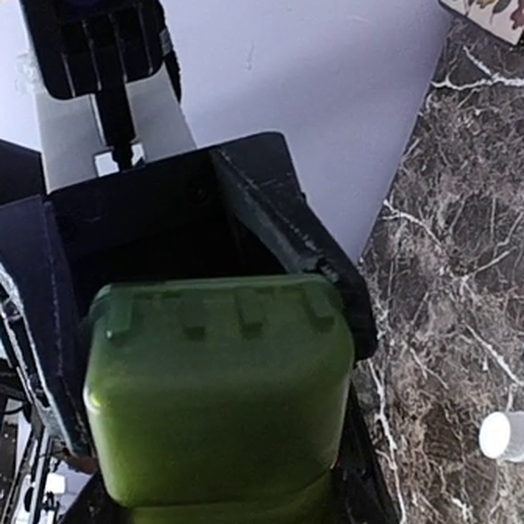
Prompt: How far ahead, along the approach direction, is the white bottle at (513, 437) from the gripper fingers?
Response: About 124 millimeters.

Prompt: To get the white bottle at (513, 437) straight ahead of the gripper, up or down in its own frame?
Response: Down.

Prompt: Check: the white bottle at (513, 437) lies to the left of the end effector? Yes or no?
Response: No.

